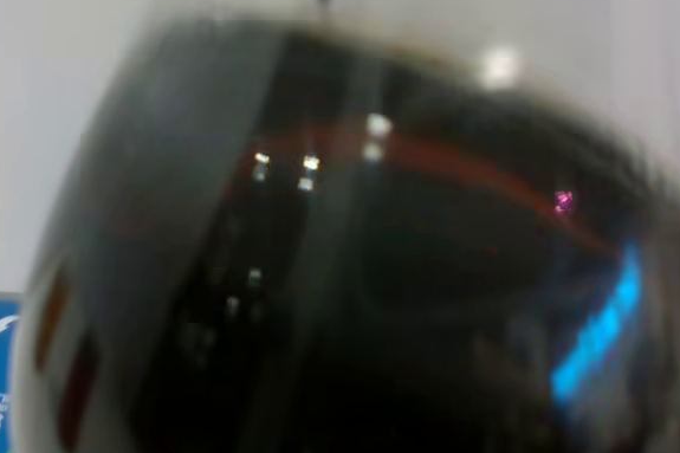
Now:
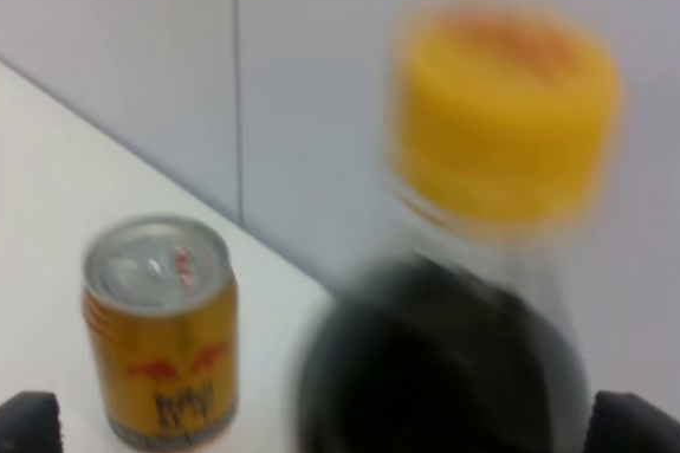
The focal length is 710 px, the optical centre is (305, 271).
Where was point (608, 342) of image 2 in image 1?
out of view
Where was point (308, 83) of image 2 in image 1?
out of view
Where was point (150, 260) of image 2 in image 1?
out of view
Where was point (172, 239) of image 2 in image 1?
out of view
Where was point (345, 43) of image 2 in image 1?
out of view
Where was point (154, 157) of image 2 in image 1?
out of view
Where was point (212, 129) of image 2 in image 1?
out of view
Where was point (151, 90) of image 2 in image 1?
out of view
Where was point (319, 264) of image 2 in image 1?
out of view
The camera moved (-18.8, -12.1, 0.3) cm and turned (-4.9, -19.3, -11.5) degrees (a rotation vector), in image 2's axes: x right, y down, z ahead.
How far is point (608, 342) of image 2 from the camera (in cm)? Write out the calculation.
In image 1: out of view, so can't triangulate
Depth by eye: about 30.4 cm
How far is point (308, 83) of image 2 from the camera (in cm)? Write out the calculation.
In image 1: out of view, so can't triangulate
Depth by eye: about 35.5 cm
